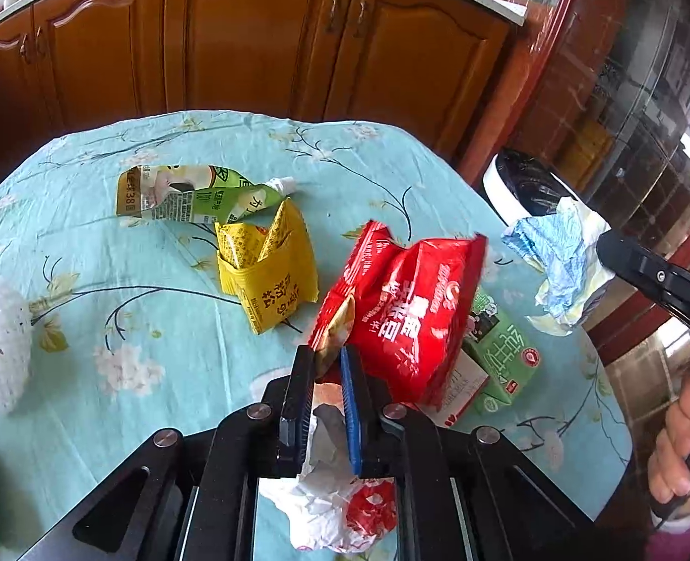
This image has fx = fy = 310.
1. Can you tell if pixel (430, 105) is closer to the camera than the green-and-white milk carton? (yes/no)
No.
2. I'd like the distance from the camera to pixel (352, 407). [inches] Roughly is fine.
3
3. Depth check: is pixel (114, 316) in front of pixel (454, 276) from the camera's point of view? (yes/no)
No.
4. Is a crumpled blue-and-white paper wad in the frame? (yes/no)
Yes.
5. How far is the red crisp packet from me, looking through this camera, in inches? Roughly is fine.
5
